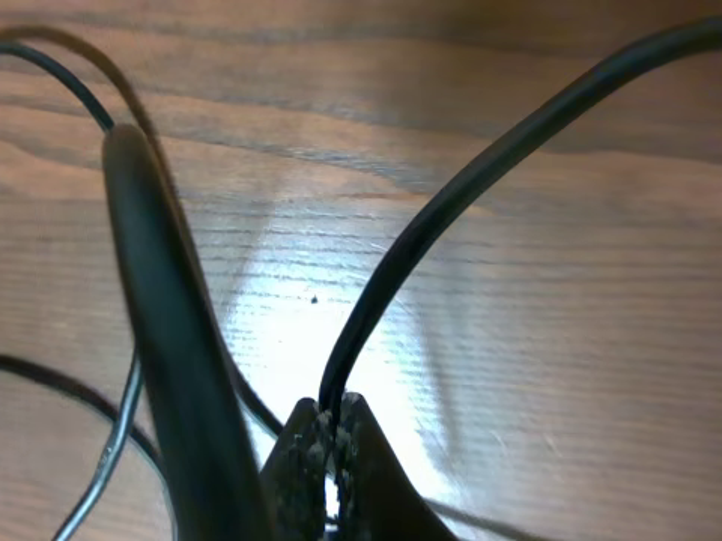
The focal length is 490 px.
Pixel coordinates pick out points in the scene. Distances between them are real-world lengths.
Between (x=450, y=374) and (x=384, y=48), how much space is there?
0.109 m

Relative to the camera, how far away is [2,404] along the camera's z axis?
20.4cm

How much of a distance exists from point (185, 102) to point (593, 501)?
0.655 ft

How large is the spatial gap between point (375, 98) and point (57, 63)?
10.8cm

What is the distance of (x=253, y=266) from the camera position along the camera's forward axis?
0.558 feet

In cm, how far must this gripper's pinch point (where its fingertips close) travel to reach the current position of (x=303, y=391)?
9.1

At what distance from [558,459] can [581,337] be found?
4.8 centimetres

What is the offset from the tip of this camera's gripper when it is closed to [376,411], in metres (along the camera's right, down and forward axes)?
(0.014, 0.018, 0.088)

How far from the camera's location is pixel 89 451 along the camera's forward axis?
206 mm

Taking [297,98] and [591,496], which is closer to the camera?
[297,98]

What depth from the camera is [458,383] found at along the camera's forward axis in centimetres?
17.5

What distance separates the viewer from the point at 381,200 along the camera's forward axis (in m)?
0.158

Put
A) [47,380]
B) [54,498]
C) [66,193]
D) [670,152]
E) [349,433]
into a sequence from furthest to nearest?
[54,498]
[47,380]
[66,193]
[670,152]
[349,433]

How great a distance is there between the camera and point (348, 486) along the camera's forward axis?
0.069 metres

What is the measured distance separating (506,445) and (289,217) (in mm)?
113

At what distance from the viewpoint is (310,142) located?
0.507 feet

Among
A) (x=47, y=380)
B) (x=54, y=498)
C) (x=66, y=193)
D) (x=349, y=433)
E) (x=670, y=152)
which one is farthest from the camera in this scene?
(x=54, y=498)

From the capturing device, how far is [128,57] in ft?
0.499

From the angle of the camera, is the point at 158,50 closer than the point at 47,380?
Yes

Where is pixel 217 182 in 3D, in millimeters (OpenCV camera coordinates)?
(-49, -30, 162)

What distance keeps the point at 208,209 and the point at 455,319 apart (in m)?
0.092

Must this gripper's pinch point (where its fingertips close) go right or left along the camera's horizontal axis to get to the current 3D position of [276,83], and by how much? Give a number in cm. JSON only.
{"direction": "left", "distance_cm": 1.8}

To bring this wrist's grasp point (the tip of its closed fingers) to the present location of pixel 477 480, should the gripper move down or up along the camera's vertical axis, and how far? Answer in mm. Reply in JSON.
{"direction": "down", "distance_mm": 44}

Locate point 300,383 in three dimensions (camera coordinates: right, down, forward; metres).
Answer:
(-0.023, 0.043, 0.183)

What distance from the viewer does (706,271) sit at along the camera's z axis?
154 mm

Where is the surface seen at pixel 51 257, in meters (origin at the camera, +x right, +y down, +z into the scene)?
(-0.119, -0.005, 0.178)
